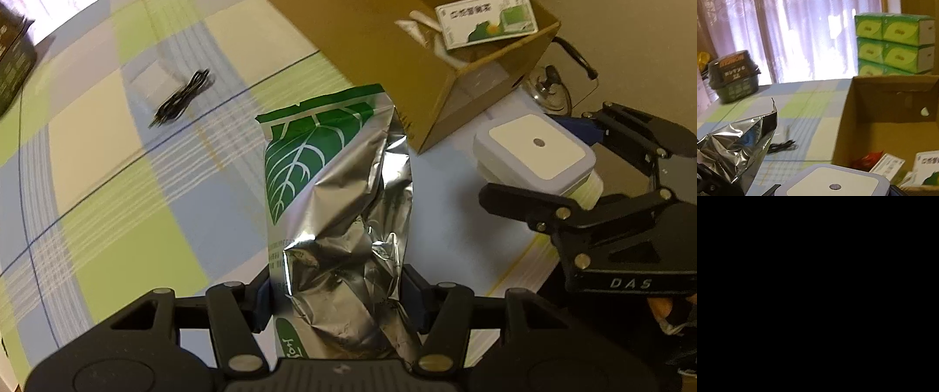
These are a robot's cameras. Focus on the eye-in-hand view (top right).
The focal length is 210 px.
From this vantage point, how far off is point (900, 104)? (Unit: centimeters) 49.5 cm
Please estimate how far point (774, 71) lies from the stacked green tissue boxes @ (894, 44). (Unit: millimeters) 1301 mm
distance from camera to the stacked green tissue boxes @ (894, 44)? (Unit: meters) 0.612 m
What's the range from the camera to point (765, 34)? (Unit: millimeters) 1636 mm
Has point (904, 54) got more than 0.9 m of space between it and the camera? No
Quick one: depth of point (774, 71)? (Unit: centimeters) 177.2 cm
